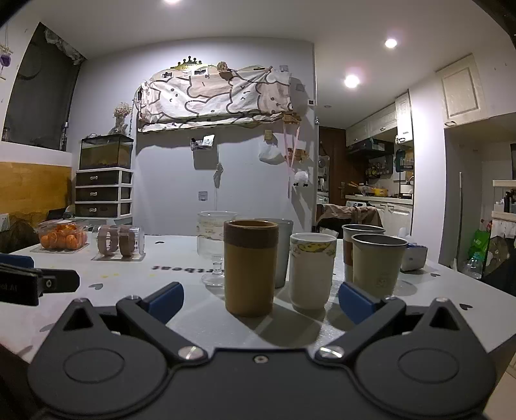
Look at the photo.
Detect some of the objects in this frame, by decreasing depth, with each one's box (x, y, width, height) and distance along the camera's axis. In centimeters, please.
1. white cartoon fabric cover: [135, 66, 157, 66]; 124.3 cm
2. glass fish tank: [79, 134, 55, 36]; 111.7 cm
3. black drawer cabinet: [75, 203, 43, 15]; 111.0 cm
4. black drawer cabinet: [76, 187, 42, 15]; 111.0 cm
5. black drawer cabinet: [76, 171, 43, 15]; 110.2 cm
6. white tissue box: [401, 243, 27, 28]; 45.9 cm
7. white cup with brown band: [342, 224, 43, 59]; 39.8 cm
8. gray cup: [256, 218, 37, 70]; 37.9 cm
9. clear glass goblet: [197, 211, 40, 76]; 37.5 cm
10. white floral cup: [289, 233, 48, 77]; 29.5 cm
11. brown cup: [224, 220, 54, 97]; 28.1 cm
12. beige metal cup: [352, 234, 56, 65]; 27.5 cm

